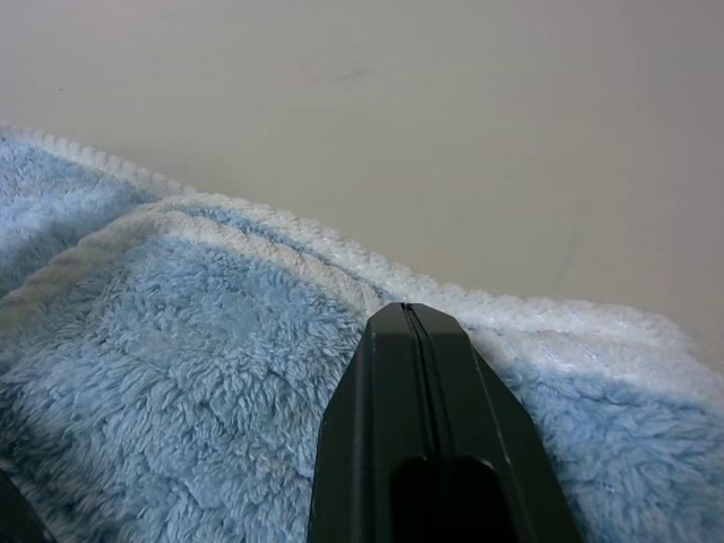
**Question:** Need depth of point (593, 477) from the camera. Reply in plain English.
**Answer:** Roughly 67 millimeters.

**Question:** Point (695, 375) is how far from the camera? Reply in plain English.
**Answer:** Somewhere near 79 millimeters.

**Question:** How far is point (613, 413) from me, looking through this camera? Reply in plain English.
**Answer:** I'd say 74 millimeters.

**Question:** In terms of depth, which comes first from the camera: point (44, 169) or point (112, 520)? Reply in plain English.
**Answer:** Point (112, 520) is closer to the camera.

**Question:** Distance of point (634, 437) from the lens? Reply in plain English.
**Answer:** The depth is 71 millimeters.

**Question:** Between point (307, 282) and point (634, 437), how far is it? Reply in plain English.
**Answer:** About 68 millimeters apart.

